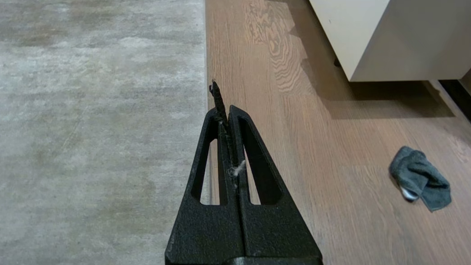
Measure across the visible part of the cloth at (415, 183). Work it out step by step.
True size ≈ 12.0 cm
Opposite edges: (403, 195), (435, 167)
Size in pixels = √((435 - 403)² + (195 - 167)²) = 43 px
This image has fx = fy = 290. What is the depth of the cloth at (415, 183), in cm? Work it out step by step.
Depth = focal length · true size / size in pixels = 290 · 12.0 / 43 = 80.9 cm
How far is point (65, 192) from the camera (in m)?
0.848
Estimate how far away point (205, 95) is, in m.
1.043
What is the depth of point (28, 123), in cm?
101.0
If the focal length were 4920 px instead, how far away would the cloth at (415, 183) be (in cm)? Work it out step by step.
Depth = focal length · true size / size in pixels = 4920 · 12.0 / 43 = 1373.0 cm
